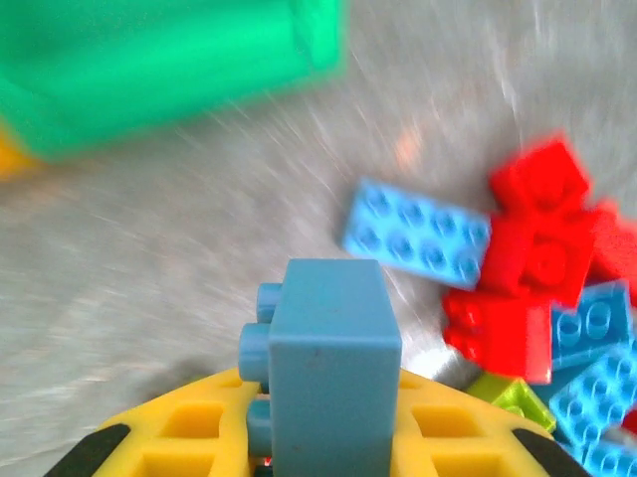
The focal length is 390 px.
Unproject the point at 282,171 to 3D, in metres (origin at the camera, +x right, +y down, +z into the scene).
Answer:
(-0.015, -0.032, 0.182)

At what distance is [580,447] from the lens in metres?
0.19

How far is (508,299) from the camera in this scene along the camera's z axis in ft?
0.53

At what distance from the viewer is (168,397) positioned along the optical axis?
7.3cm

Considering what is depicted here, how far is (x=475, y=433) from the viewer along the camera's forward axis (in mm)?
66

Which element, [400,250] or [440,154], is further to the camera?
[440,154]

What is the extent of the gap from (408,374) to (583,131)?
7.61 inches

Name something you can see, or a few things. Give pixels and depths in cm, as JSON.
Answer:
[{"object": "light blue lego", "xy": [328, 368], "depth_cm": 5.8}]

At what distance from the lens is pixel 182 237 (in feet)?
0.58

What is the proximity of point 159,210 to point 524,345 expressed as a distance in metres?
0.17

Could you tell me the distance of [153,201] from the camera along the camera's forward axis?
17.4cm

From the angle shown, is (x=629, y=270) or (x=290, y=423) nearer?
(x=290, y=423)

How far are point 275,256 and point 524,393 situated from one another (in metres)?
0.13

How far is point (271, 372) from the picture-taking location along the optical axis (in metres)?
0.06

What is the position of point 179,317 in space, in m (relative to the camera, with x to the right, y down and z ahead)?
(-0.061, 0.036, 0.179)

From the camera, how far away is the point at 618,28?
0.673 feet

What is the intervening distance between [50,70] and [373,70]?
5.18 inches

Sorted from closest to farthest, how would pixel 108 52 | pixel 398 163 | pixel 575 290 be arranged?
pixel 108 52, pixel 575 290, pixel 398 163
